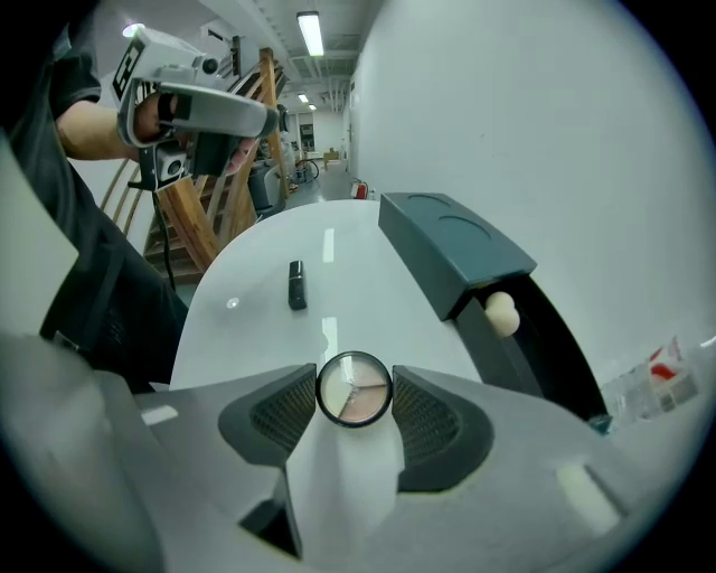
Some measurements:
1. Camera distance of the spot at (x=406, y=290)?
0.229 meters.
2. Find the round compact. Give the pixel, then the depth in m. Not visible? Then just say "skip".
(x=352, y=388), 0.107 meters
